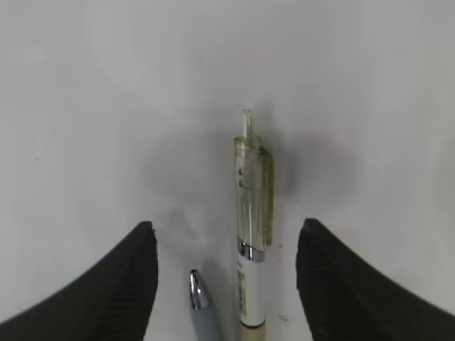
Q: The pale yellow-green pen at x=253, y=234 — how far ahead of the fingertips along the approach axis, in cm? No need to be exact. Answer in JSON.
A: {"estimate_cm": 2}
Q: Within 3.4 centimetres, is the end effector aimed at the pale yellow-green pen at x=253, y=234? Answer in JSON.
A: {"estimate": true}
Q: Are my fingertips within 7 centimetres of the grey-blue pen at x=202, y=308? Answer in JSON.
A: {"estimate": true}
